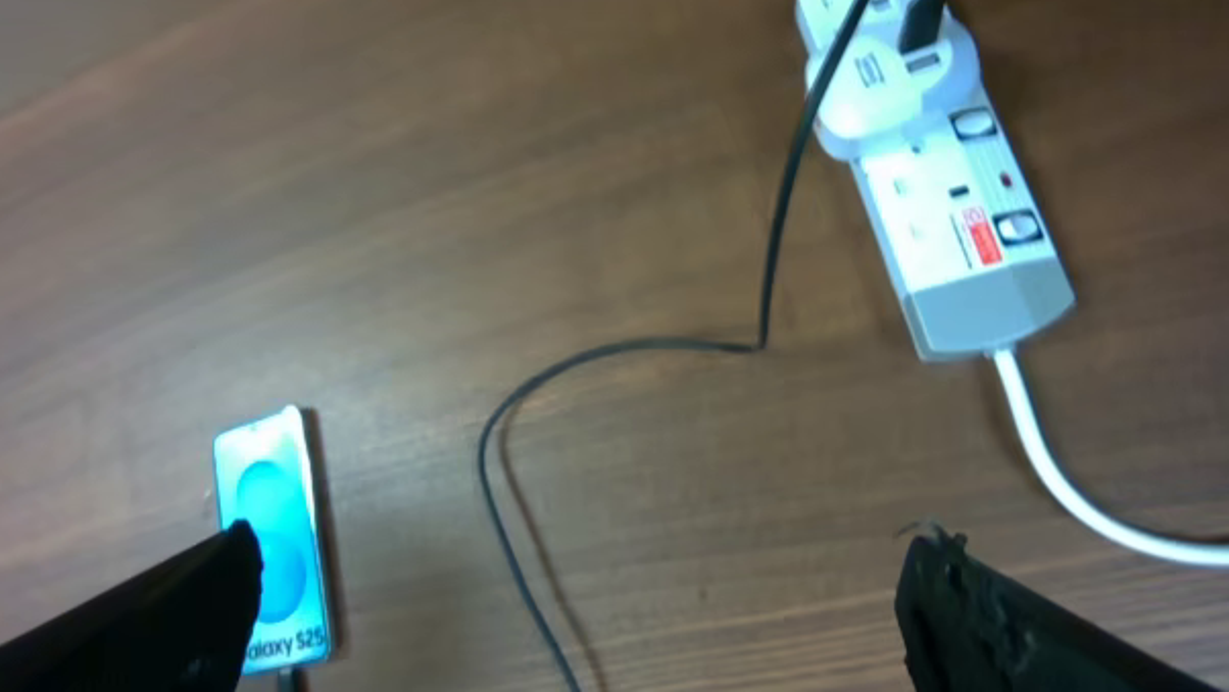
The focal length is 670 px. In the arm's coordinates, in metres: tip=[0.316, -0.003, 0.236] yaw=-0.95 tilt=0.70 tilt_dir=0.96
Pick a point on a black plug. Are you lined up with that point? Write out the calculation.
Black plug: pixel (921, 27)
Where the gripper would land if it went straight down: (718, 504)
Gap right in the picture ≈ 0.100 m
Gap up in the picture ≈ 0.202 m
Picture right, in the arm's axes = (cos(yaw), sin(yaw)) = (cos(-0.95), sin(-0.95)) = (0.582, -0.813)
Picture up, in the arm's axes = (-sin(yaw), cos(yaw)) = (0.813, 0.582)
Move = gap right * picture right + gap up * picture up = 0.100 * (0.582, -0.813) + 0.202 * (0.813, 0.582) = (0.222, 0.036) m
New position = tip + move = (0.316, -0.003) + (0.222, 0.036) = (0.538, 0.033) m
Length of the move = sqrt(0.222^2 + 0.036^2) = 0.225 m
Lined up (within 0.02 m)? 0.225 >= 0.02, so no
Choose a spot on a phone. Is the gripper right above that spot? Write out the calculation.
Phone: pixel (258, 454)
Where the gripper would land if it went straight down: (718, 504)
Gap right in the picture ≈ -0.276 m
Gap up in the picture ≈ 0.025 m
Picture right, in the arm's axes = (cos(yaw), sin(yaw)) = (cos(-0.95), sin(-0.95)) = (0.582, -0.813)
Picture up, in the arm's axes = (-sin(yaw), cos(yaw)) = (0.813, 0.582)
Move = gap right * picture right + gap up * picture up = -0.276 * (0.582, -0.813) + 0.025 * (0.813, 0.582) = (-0.140, 0.239) m
New position = tip + move = (0.316, -0.003) + (-0.140, 0.239) = (0.176, 0.236) m
Length of the move = sqrt((-0.140)^2 + 0.239^2) = 0.277 m
Lined up (within 0.02 m)? 0.277 >= 0.02, so no
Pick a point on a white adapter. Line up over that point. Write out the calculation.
White adapter: pixel (907, 123)
Where the gripper would land if it went straight down: (718, 504)
Gap right in the picture ≈ 0.095 m
Gap up in the picture ≈ 0.169 m
Picture right, in the arm's axes = (cos(yaw), sin(yaw)) = (cos(-0.95), sin(-0.95)) = (0.582, -0.813)
Picture up, in the arm's axes = (-sin(yaw), cos(yaw)) = (0.813, 0.582)
Move = gap right * picture right + gap up * picture up = 0.095 * (0.582, -0.813) + 0.169 * (0.813, 0.582) = (0.193, 0.021) m
New position = tip + move = (0.316, -0.003) + (0.193, 0.021) = (0.509, 0.018) m
Length of the move = sqrt(0.193^2 + 0.021^2) = 0.194 m
Already lined up (within 0.02 m)? 0.194 >= 0.02, so no
